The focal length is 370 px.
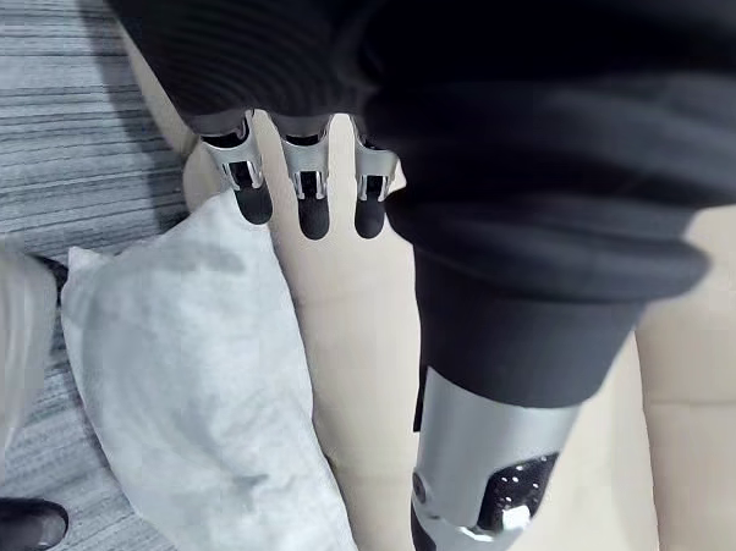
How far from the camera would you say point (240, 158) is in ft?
0.469

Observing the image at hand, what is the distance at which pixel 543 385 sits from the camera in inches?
2.51

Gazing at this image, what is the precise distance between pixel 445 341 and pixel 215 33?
0.070m

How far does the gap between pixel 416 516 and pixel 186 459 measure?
0.354m

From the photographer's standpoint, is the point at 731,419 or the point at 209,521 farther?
the point at 731,419

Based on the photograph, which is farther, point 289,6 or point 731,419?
point 731,419

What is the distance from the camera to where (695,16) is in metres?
0.041

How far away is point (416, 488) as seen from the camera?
0.288 ft

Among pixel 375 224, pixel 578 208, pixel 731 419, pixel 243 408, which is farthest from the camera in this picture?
pixel 731 419

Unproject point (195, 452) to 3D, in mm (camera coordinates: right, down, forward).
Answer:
(-162, 167, 353)

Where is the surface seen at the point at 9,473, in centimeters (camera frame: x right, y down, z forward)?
(-41.7, 23.1, 44.0)

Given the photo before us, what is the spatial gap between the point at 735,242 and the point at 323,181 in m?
0.711

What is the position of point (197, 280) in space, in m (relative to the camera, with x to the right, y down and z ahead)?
(-0.153, 0.005, 0.342)

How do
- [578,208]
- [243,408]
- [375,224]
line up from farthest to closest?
[243,408], [375,224], [578,208]

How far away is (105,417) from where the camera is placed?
16.85 inches

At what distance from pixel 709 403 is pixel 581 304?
0.837 m

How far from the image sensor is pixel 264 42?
6.8cm

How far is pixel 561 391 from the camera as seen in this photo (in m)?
0.064

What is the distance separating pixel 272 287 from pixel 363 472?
20.7 centimetres

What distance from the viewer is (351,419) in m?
0.366

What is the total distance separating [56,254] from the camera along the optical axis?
0.458 metres

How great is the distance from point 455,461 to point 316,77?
0.083m

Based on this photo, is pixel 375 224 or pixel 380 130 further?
pixel 375 224
